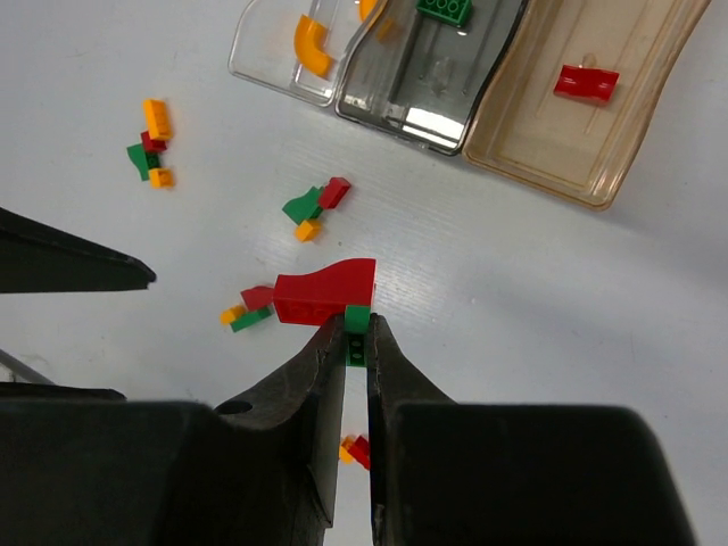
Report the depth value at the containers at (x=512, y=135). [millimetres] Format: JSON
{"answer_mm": 291}
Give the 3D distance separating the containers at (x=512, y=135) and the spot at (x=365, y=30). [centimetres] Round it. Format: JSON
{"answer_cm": 11}
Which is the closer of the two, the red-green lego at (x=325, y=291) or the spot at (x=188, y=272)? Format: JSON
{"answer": "red-green lego at (x=325, y=291)"}
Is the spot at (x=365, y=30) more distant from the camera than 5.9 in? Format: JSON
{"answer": true}
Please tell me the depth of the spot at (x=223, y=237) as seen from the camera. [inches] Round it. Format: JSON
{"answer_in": 15}
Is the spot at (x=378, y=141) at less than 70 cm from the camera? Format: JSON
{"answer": true}
